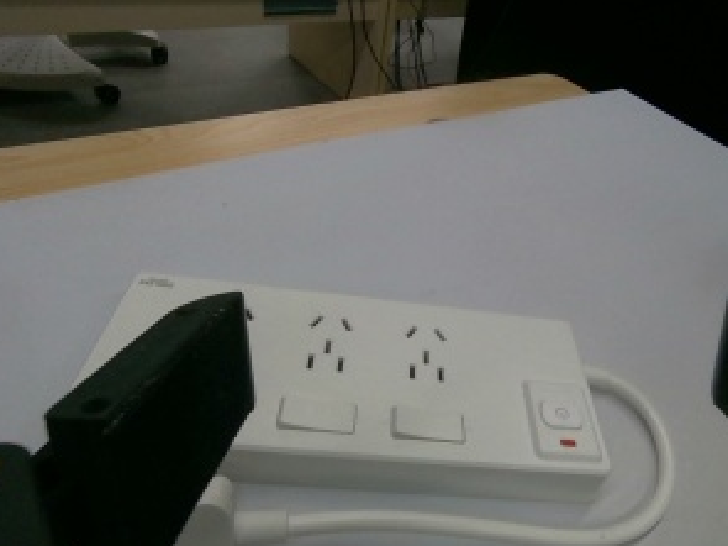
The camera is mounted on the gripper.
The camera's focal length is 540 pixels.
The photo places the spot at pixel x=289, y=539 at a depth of twenty centimetres.
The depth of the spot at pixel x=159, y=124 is one hundred sixty-six centimetres.
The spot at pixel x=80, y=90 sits one hundred seventy-five centimetres from the camera.
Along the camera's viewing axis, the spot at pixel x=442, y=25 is two hundred twenty-six centimetres out.
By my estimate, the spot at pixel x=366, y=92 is one hundred eighty-four centimetres from the camera.
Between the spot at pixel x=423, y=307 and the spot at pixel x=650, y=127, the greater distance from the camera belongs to the spot at pixel x=650, y=127.
